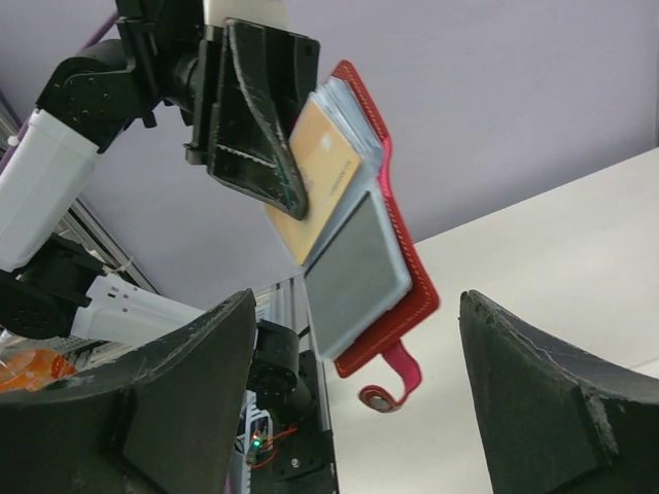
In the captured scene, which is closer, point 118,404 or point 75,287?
point 118,404

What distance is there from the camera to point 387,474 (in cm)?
51.7

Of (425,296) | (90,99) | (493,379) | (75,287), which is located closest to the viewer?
(493,379)

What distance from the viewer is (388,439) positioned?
55.1 cm

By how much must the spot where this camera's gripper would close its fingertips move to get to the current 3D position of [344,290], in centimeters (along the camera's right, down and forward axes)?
(-0.1, 0.6, 8.8)

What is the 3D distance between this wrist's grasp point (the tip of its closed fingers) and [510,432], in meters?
0.067

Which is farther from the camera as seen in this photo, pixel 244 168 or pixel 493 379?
pixel 244 168

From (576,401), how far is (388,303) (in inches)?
5.50

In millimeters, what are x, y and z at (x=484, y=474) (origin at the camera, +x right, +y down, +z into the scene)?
(170, 249, 472)

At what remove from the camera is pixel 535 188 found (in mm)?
830

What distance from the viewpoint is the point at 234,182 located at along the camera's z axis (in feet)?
0.997

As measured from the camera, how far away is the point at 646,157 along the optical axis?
0.757 metres

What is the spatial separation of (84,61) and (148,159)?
412 millimetres

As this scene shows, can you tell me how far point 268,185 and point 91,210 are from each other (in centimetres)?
61.1

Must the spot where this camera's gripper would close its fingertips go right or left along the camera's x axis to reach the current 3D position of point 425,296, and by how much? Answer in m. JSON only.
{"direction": "right", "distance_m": 0.033}

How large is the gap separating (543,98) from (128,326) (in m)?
0.717

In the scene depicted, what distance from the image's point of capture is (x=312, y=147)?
260mm

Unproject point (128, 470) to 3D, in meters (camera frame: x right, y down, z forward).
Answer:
(-0.030, 0.034, 0.069)

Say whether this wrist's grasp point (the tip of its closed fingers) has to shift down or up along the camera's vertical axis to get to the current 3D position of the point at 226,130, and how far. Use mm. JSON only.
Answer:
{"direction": "up", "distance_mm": 94}

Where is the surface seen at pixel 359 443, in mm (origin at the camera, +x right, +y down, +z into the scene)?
(40, 250, 564)

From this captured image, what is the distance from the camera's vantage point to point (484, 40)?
0.677 meters

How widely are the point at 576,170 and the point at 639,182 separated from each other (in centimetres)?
12.1

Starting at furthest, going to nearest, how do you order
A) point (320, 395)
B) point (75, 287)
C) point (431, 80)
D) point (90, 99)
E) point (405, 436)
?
point (431, 80) → point (320, 395) → point (405, 436) → point (75, 287) → point (90, 99)

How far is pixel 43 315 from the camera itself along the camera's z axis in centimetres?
46.5

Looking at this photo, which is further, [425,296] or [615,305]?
[615,305]

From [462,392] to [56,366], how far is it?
64.8 centimetres

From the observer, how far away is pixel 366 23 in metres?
0.652
